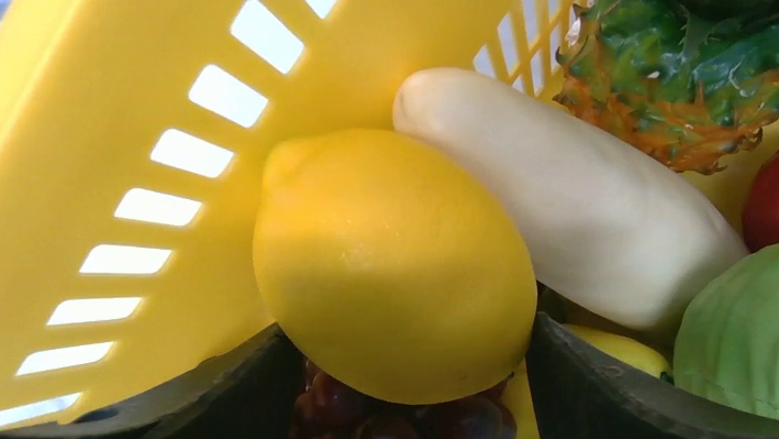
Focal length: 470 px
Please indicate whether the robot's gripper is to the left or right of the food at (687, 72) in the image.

Left

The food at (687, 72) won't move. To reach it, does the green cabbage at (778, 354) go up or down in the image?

Up

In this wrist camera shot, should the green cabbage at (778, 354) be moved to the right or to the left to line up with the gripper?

Left

